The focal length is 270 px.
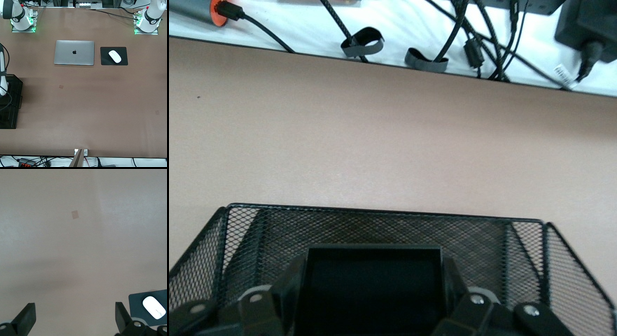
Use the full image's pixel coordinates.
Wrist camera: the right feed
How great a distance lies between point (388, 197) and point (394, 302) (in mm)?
149

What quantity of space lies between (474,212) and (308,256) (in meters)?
0.194

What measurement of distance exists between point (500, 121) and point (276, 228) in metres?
0.259

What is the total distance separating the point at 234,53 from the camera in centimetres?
27.4

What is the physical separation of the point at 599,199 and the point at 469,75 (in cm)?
20.6

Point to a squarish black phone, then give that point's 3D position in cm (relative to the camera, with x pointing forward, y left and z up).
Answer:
(372, 287), at (13.1, 1.1, -5.8)

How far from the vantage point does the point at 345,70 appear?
0.288 metres

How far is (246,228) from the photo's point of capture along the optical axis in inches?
8.85

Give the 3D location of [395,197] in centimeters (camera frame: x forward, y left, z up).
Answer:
(27.4, -0.1, -2.8)

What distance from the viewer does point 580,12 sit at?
31.0 centimetres

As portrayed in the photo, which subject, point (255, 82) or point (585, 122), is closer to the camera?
point (255, 82)

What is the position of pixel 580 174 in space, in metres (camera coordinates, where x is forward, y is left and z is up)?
(0.309, -0.213, -0.006)

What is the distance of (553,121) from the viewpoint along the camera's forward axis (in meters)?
0.315

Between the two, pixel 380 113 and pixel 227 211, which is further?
pixel 380 113

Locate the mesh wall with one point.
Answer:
[379,227]

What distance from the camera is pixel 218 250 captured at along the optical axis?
0.178 metres

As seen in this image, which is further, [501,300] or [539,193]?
[539,193]

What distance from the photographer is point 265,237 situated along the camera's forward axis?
0.248 meters

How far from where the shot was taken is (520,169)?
299 millimetres
